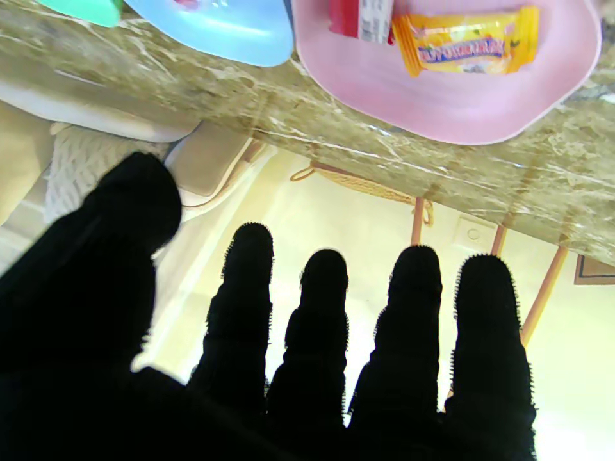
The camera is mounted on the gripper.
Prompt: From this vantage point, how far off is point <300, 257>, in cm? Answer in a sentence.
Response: The camera is separated from point <300, 257> by 47.7 centimeters.

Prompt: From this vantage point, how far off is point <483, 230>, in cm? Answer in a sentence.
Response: The camera is separated from point <483, 230> by 45.4 centimeters.

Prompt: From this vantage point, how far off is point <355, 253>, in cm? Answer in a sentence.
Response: The camera is separated from point <355, 253> by 48.1 centimeters.

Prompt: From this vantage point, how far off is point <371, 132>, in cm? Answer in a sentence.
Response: The camera is separated from point <371, 132> by 33.5 centimeters.

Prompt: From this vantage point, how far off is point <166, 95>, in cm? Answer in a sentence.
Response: The camera is separated from point <166, 95> by 44.8 centimeters.

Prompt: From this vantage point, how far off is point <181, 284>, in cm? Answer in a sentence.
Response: The camera is separated from point <181, 284> by 41.6 centimeters.

